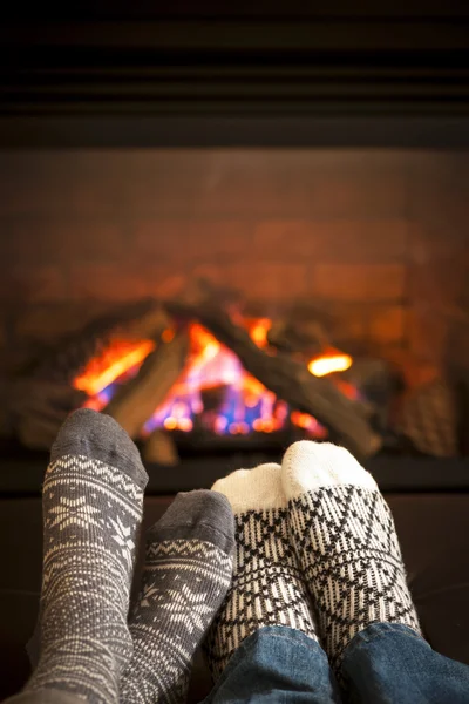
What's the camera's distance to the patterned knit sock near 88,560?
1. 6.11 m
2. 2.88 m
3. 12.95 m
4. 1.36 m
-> 4
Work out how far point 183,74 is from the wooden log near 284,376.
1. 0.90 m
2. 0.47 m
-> 2
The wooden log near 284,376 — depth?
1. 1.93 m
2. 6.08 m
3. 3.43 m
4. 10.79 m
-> 1
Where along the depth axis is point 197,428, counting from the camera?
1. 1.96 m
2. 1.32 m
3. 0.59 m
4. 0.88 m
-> 1
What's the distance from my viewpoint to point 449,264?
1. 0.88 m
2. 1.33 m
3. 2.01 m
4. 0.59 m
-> 3
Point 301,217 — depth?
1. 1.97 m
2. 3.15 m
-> 1
